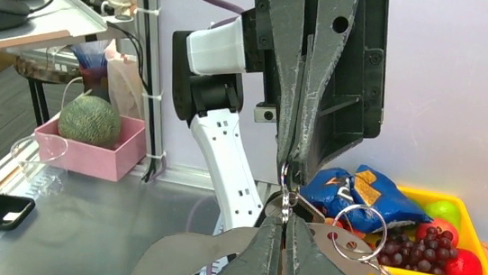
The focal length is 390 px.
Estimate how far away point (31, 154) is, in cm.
74.8
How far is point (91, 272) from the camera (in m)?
0.62
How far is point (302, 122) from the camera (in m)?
0.16
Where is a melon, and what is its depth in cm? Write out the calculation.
Position in the image: (89, 118)
Opposite edges: (85, 143), (96, 97)
Size in pixels = sqrt((96 - 85)^2 + (143 - 97)^2) = 47 px
Actual size: about 9.9 cm
Distance from the camera = focal length * actual size / size in pixels = 390 * 9.9 / 47 = 82.1 cm
